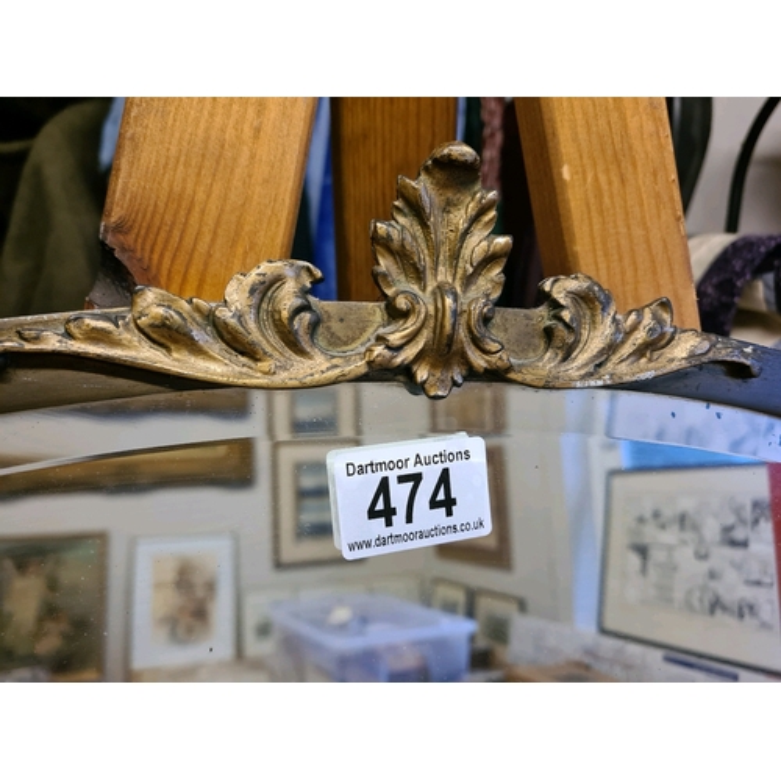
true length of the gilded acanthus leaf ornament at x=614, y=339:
7.0 cm
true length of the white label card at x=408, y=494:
5.0 cm
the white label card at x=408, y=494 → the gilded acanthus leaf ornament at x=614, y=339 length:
8.7 cm
